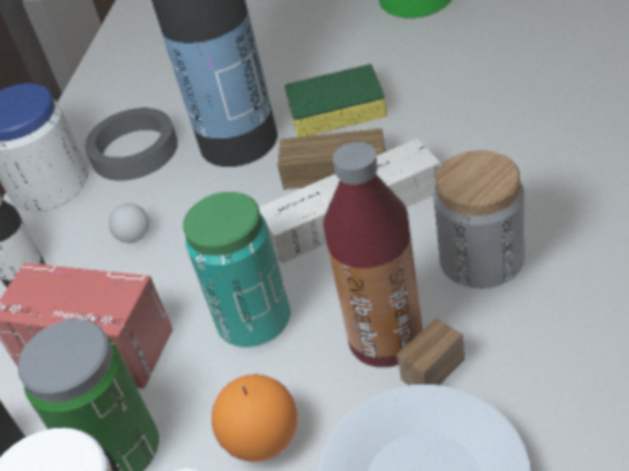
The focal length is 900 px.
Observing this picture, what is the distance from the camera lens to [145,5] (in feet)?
4.087

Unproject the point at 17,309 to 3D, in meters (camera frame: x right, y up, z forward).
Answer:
(-0.249, -0.062, 0.751)

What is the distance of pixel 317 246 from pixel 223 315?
5.54 inches

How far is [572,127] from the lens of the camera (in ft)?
2.996

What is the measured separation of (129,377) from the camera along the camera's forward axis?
663mm

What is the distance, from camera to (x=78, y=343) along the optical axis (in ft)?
2.089

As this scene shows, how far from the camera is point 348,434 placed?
26.74 inches

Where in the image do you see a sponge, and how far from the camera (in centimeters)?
(335,99), 96.2 centimeters

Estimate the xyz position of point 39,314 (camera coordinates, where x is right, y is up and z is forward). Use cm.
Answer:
(-22.7, -6.5, 74.3)

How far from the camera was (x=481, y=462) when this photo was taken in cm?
65.6

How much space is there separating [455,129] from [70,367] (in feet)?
1.619

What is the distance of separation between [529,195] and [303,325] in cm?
25.2

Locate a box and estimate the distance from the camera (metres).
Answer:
(91, 299), 0.745 metres

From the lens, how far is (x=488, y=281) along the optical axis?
2.515 feet

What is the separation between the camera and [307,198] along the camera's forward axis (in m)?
0.844
